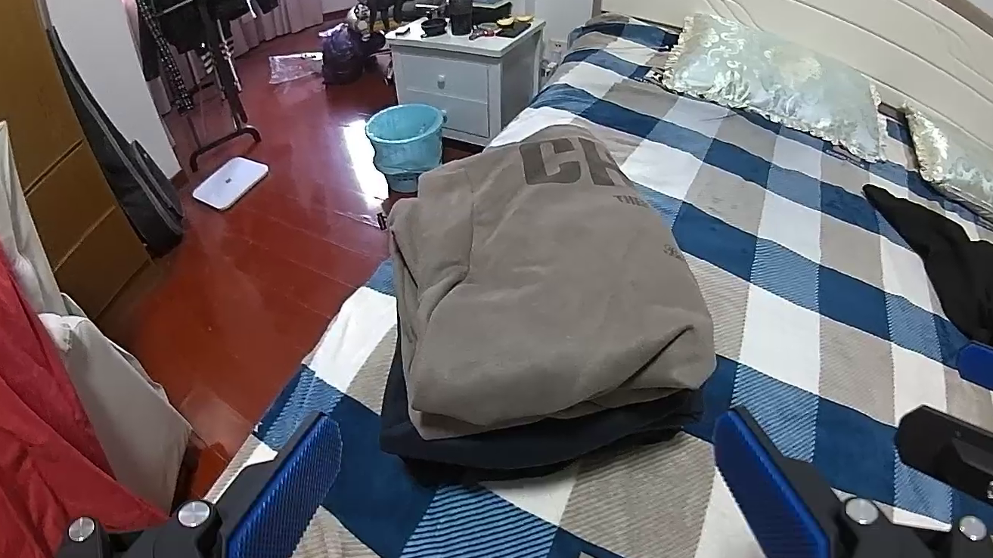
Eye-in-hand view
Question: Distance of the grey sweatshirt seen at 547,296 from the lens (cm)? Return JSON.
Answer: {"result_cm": 35.3}

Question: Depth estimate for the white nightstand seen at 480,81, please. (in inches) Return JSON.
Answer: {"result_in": 59.1}

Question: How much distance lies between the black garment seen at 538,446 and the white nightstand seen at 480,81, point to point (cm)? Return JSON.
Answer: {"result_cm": 142.0}

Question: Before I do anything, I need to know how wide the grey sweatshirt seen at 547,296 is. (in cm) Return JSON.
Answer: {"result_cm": 26.5}

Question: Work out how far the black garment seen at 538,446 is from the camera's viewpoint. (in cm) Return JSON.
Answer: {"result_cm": 38.6}

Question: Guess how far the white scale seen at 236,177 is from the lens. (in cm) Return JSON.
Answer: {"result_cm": 167.6}

